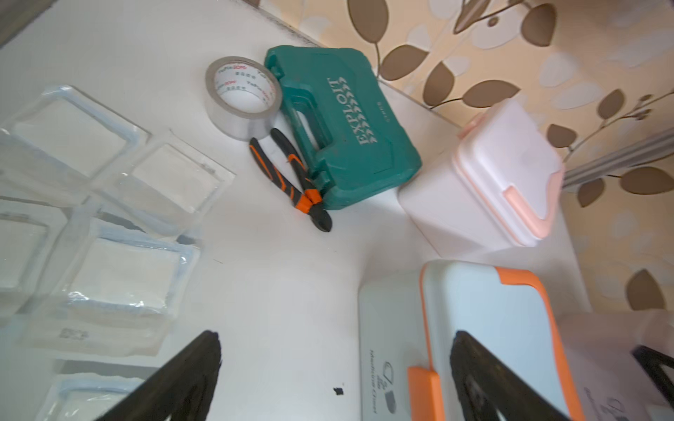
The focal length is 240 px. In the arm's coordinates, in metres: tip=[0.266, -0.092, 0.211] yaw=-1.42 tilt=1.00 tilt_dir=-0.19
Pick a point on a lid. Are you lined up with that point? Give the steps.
Lid: pixel (509, 162)
Spot straight below the gripper: (252, 334)
Error right in the image ≈ 0.272 m
Error up in the image ≈ 0.190 m
Image right, in the arm's axes = (cos(yaw), sin(yaw)) = (cos(-1.42), sin(-1.42)) = (0.150, -0.989)
Image up, in the arm's axes = (-sin(yaw), cos(yaw)) = (0.989, 0.150)
Move = error right * image right + error up * image up = 0.272 * (0.150, -0.989) + 0.190 * (0.989, 0.150) = (0.229, -0.241) m
Goal = tip + move = (0.266, -0.092) + (0.229, -0.241) = (0.495, -0.333) m
Distance to move = sqrt(0.229^2 + (-0.241)^2) = 0.332 m
Lined up (within 0.02 m)? 0.332 >= 0.02, so no
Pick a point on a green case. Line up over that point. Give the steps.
Green case: pixel (363, 158)
Spot straight below the gripper: (252, 334)
Error right in the image ≈ 0.114 m
Error up in the image ≈ 0.213 m
Image right, in the arm's axes = (cos(yaw), sin(yaw)) = (cos(-1.42), sin(-1.42)) = (0.150, -0.989)
Image up, in the arm's axes = (-sin(yaw), cos(yaw)) = (0.989, 0.150)
Move = error right * image right + error up * image up = 0.114 * (0.150, -0.989) + 0.213 * (0.989, 0.150) = (0.228, -0.081) m
Goal = tip + move = (0.266, -0.092) + (0.228, -0.081) = (0.494, -0.173) m
Distance to move = sqrt(0.228^2 + (-0.081)^2) = 0.242 m
Already lined up (within 0.02 m)? 0.242 >= 0.02, so no
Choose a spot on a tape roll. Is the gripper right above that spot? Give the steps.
Tape roll: pixel (237, 76)
Spot straight below the gripper: (252, 334)
Error right in the image ≈ -0.071 m
Error up in the image ≈ 0.308 m
Image right, in the arm's axes = (cos(yaw), sin(yaw)) = (cos(-1.42), sin(-1.42)) = (0.150, -0.989)
Image up, in the arm's axes = (-sin(yaw), cos(yaw)) = (0.989, 0.150)
Move = error right * image right + error up * image up = -0.071 * (0.150, -0.989) + 0.308 * (0.989, 0.150) = (0.294, 0.116) m
Goal = tip + move = (0.266, -0.092) + (0.294, 0.116) = (0.560, 0.024) m
Distance to move = sqrt(0.294^2 + 0.116^2) = 0.316 m
Lined up (within 0.02 m)? 0.316 >= 0.02, so no
